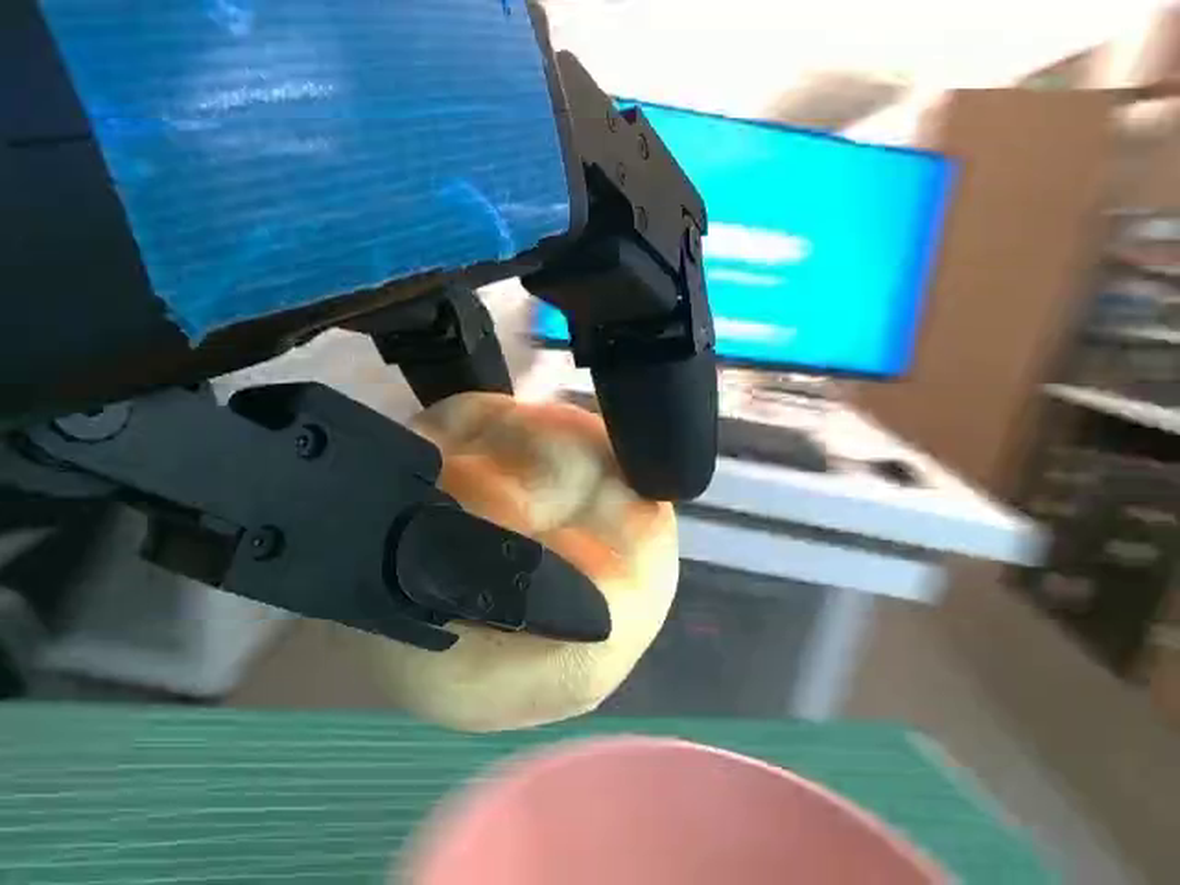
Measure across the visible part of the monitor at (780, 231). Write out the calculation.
Real size ~ 32.5 cm
Opposite edges: (759, 365), (797, 130)
Apparent size = sqrt((797 - 759)**2 + (365 - 130)**2) = 238 px
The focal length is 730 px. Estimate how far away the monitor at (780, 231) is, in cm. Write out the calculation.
Distance from the camera = focal length * real size / apparent size = 730 * 32.5 / 238 = 99.7 cm
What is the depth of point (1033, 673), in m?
2.15
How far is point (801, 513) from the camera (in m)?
0.93
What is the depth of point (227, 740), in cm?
37.6
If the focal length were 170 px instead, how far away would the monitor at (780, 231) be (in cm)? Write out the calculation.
Distance from the camera = focal length * real size / apparent size = 170 * 32.5 / 238 = 23.2 cm
